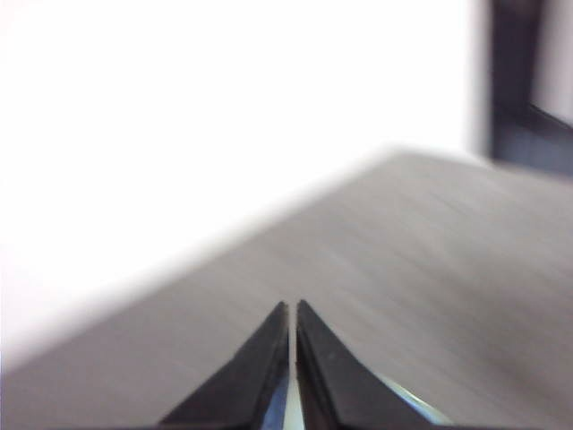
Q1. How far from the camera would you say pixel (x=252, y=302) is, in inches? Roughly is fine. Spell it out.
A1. Twenty-seven inches.

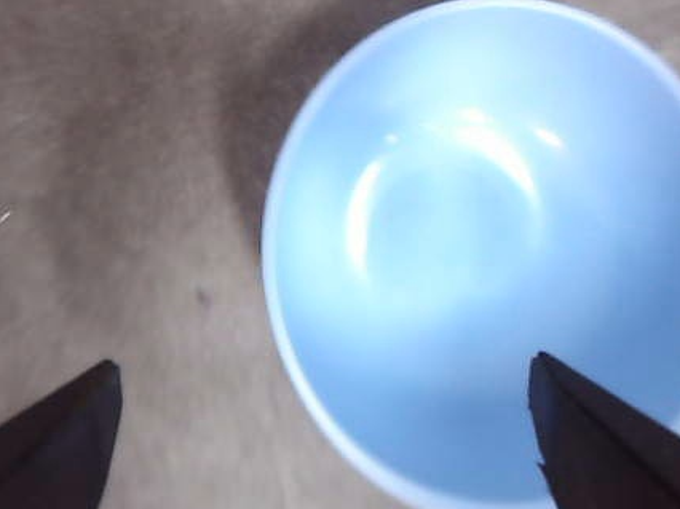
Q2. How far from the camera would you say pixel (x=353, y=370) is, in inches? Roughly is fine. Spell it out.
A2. Eight inches.

